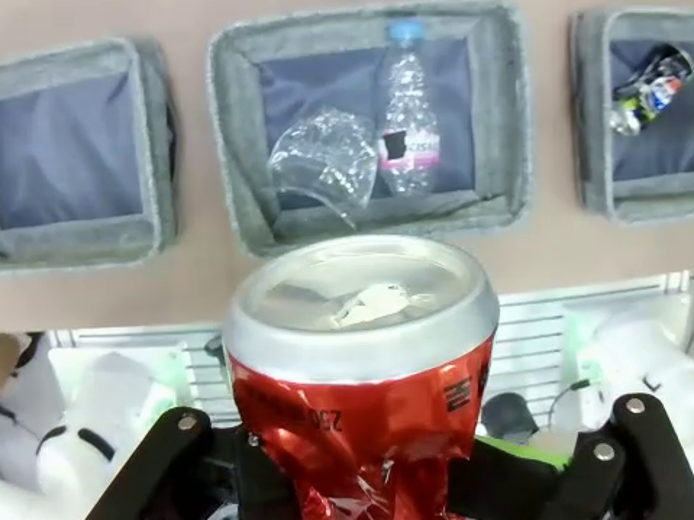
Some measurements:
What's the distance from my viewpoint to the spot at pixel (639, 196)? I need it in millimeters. ~541 millimeters
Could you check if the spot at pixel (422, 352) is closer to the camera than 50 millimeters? No
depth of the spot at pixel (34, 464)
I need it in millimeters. ~1760 millimeters
